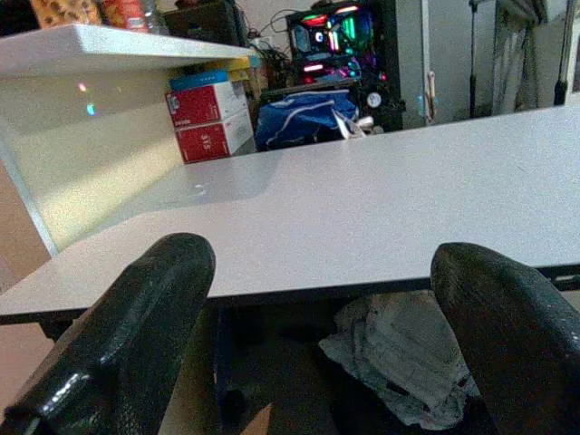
The spot at 429,324 has a depth from the camera of 81 cm.
Measured in 3D, the distance from the spot at 365,285 to the spot at 319,97 is 78 cm.
From where the picture was taken, the spot at 208,252 is about 10 cm away.
Measured in 3D, the distance from the spot at 185,104 to the spot at 208,252 is 96 cm.
